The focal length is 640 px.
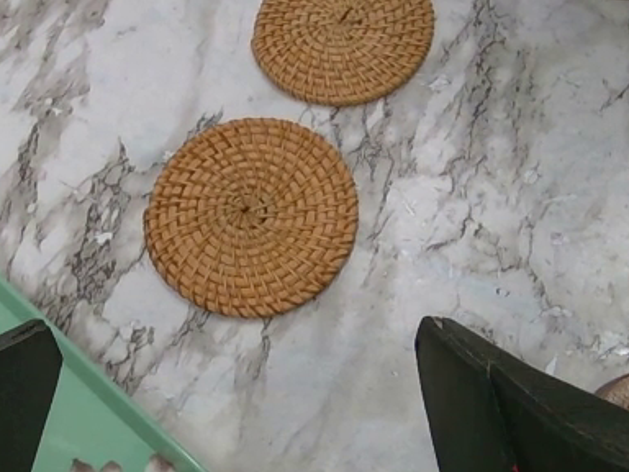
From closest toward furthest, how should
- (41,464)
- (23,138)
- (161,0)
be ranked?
(41,464) → (23,138) → (161,0)

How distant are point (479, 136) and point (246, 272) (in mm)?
135

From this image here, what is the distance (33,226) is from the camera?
13.09 inches

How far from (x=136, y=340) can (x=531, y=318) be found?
18.5 cm

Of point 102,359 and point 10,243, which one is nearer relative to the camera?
point 102,359

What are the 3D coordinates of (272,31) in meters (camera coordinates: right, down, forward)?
(-0.024, -0.113, 0.358)

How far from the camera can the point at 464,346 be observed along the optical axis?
0.12 metres

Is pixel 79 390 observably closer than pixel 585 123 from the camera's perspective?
Yes

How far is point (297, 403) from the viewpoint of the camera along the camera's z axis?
291 mm

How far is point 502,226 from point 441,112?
0.224ft

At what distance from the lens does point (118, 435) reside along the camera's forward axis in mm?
287

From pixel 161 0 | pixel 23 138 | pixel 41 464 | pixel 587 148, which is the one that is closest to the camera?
pixel 41 464

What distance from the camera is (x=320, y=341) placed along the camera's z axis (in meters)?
0.30

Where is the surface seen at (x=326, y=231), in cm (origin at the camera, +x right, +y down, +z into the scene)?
(0.6, -0.2, 31.2)

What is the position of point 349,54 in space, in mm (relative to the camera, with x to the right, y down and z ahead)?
(18, -96, 347)

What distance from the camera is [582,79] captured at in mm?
338

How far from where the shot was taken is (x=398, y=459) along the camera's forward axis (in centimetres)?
27.9

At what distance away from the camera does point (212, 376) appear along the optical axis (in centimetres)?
29.8

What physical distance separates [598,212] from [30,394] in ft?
0.89

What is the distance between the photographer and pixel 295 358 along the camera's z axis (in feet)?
0.98

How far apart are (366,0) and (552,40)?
10.1 centimetres

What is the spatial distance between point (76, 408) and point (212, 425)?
0.215 feet
